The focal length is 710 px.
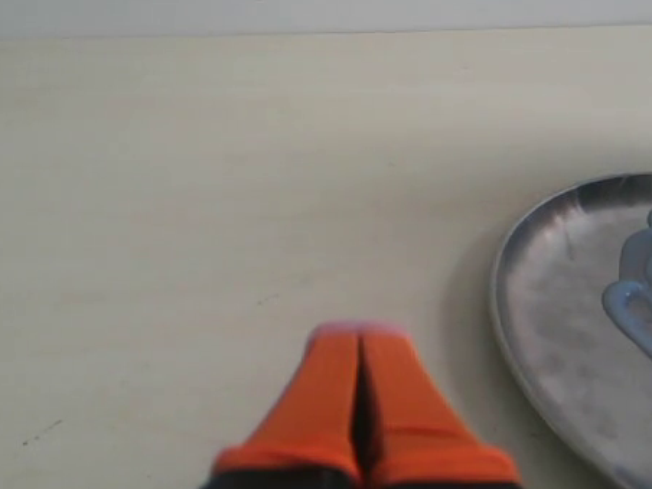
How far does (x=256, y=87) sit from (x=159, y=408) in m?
0.309

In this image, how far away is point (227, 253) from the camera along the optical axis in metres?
0.403

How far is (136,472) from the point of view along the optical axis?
299 mm

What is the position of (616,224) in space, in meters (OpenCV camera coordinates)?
(0.170, -0.012, 0.411)

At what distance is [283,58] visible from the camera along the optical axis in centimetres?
60.3

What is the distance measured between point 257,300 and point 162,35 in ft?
1.178

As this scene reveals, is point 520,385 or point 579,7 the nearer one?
point 520,385

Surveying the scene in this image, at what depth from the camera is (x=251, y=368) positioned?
33.9 cm

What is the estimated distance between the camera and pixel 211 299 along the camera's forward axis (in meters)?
0.375

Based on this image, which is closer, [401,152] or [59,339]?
[59,339]

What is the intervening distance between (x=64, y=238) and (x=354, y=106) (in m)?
0.233

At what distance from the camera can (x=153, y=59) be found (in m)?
0.598

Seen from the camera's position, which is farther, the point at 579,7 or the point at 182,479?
the point at 579,7

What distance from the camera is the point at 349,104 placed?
0.539 meters

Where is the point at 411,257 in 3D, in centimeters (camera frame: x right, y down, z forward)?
(4.8, 0.7, 39.8)

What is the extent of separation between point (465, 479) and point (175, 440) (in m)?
0.252

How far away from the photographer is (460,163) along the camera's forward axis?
47.1cm

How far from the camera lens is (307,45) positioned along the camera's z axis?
0.624m

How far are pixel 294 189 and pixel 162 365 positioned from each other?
15.3cm

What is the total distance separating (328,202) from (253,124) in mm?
111

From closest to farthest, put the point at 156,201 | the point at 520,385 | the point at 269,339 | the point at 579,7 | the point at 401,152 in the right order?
the point at 520,385
the point at 269,339
the point at 156,201
the point at 401,152
the point at 579,7

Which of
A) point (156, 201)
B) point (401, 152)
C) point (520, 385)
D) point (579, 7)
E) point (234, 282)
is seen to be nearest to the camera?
point (520, 385)

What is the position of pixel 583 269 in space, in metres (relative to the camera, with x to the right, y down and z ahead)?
(0.139, 0.013, 0.382)
